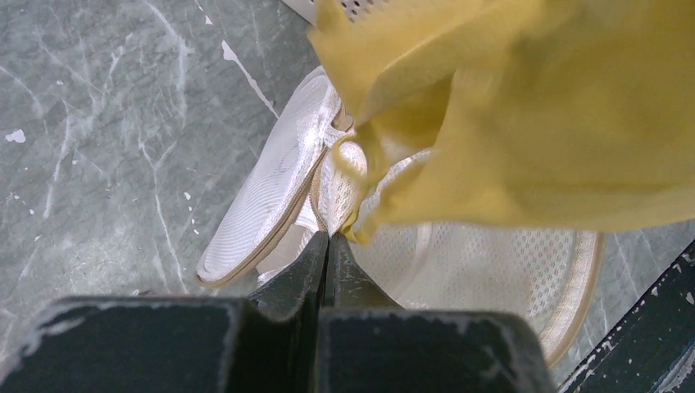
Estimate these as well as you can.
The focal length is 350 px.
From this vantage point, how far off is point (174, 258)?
10.9 inches

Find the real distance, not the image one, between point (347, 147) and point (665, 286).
15.9 inches

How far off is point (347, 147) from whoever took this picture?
5.7 inches

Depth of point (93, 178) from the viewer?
10.9 inches

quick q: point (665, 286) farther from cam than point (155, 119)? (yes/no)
Yes

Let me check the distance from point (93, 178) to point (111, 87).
3.2 inches

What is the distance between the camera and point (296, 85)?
12.9 inches

